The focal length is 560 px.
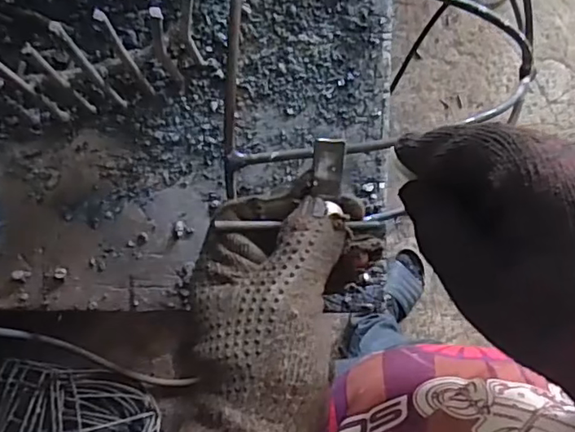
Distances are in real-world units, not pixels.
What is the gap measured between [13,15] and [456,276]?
0.302 meters

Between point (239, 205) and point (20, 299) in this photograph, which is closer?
point (239, 205)

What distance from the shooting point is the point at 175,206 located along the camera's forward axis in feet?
1.155

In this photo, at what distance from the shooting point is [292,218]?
27.5 centimetres

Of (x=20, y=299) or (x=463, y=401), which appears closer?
(x=463, y=401)

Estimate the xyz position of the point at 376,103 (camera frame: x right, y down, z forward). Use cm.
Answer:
(5.8, -7.4, 36.2)

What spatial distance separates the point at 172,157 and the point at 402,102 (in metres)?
1.026

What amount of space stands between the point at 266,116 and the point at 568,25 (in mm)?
1279

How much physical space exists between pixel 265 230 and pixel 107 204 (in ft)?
0.387

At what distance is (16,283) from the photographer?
1.119ft

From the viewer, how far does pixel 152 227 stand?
1.147 ft

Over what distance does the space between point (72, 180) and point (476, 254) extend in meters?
0.245

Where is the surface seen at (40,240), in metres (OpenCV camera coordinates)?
(-0.146, 0.015, 0.347)

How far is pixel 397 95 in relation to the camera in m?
1.296

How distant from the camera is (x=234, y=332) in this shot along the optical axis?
0.851ft

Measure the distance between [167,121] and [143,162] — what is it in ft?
0.096

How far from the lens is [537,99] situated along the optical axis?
1.308 metres

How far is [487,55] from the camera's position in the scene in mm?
1306

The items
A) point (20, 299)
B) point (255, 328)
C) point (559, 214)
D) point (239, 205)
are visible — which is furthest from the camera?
point (20, 299)

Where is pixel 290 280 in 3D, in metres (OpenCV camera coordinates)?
(0.002, 0.029, 0.257)

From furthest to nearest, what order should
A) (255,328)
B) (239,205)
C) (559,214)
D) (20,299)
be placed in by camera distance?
(20,299), (239,205), (255,328), (559,214)

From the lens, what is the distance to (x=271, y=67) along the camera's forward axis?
361 mm

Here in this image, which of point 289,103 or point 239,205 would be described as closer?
point 239,205
